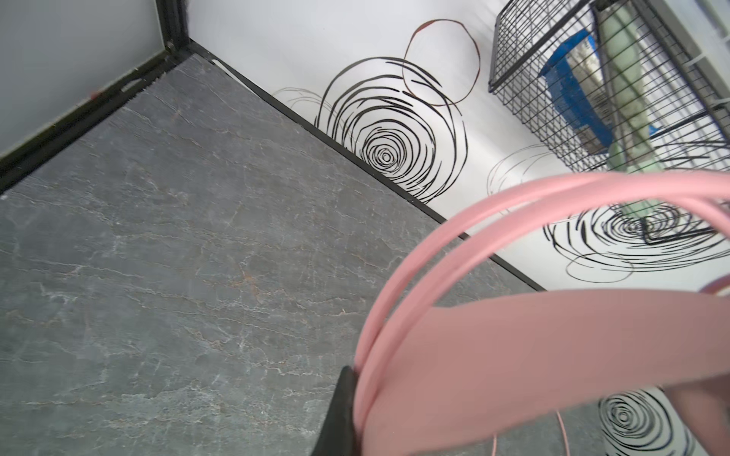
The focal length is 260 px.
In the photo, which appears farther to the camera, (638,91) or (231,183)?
(231,183)

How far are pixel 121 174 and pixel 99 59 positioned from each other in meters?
0.185

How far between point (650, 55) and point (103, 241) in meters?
0.534

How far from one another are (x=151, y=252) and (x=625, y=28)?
48.6 centimetres

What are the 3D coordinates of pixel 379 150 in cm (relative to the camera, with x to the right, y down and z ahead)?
(3.7, -16.3, 54.4)

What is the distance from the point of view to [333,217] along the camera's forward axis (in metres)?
0.458

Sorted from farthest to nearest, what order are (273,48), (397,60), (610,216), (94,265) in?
(610,216), (273,48), (397,60), (94,265)

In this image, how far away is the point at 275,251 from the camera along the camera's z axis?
39.0cm

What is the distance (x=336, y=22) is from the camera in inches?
15.49

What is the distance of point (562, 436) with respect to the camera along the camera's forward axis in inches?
20.85

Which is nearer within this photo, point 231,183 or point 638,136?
point 638,136

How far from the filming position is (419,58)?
39.8cm

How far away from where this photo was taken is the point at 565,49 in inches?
10.15

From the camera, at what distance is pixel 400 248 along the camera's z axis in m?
0.502

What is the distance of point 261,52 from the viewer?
0.461m

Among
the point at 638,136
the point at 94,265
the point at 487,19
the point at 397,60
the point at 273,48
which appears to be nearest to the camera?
the point at 638,136

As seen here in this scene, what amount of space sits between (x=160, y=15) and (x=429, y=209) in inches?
23.81

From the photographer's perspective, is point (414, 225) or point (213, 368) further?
point (414, 225)

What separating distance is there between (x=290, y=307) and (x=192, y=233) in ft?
0.539

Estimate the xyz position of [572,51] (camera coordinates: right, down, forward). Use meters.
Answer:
(0.208, -0.168, 0.252)

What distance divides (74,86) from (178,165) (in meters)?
0.173

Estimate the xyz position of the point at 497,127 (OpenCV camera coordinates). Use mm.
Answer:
(233, -169, 439)

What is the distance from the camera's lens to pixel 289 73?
47.5 cm
